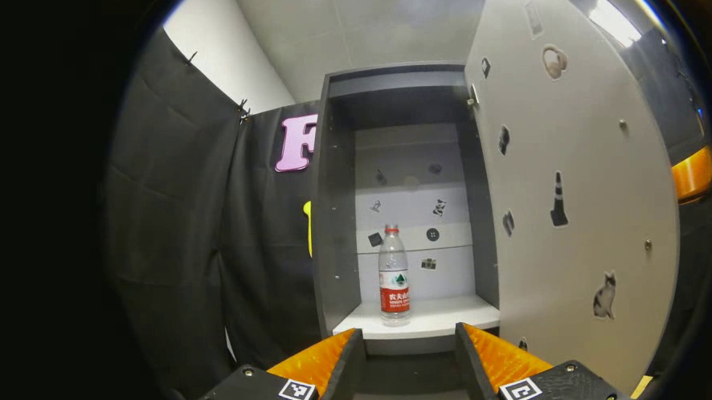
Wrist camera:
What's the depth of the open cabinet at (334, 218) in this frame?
561mm
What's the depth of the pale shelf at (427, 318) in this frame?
459mm
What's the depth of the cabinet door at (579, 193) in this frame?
173mm
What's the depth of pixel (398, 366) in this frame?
548mm
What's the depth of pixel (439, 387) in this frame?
399mm
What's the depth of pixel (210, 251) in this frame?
1042mm
